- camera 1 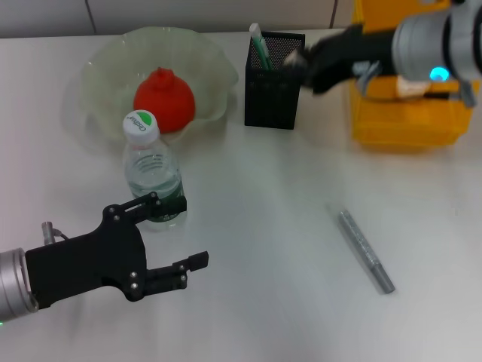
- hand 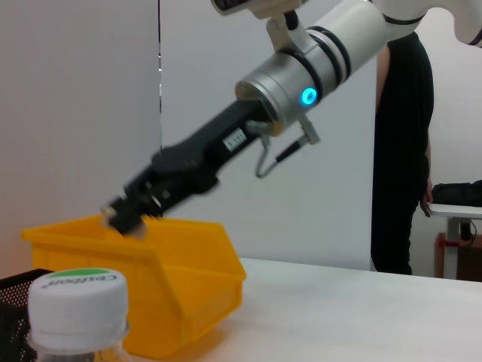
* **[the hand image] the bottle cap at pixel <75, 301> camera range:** 0.145 meters
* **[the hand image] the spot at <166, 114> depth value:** 0.903 meters
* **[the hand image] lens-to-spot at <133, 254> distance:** 0.458 meters
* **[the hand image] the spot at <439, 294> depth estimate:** 0.686 meters
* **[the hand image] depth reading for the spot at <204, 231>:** 0.574 meters
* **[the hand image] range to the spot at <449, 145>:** 2.718 meters
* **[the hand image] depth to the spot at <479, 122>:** 2.653 meters
